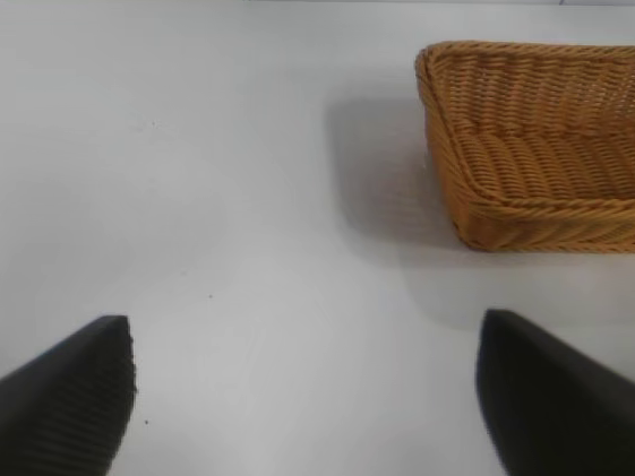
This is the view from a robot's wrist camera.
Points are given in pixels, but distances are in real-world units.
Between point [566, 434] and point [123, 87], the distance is 54.3 cm.
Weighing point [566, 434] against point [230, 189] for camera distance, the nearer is point [566, 434].
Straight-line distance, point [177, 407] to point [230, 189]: 19.0 cm.
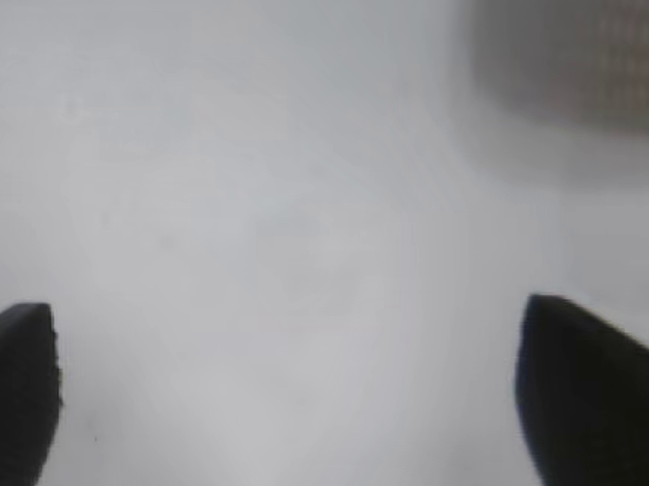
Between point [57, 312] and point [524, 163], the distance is 17.9 cm.
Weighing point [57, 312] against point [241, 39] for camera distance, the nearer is point [241, 39].
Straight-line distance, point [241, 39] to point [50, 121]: 7.0 cm.
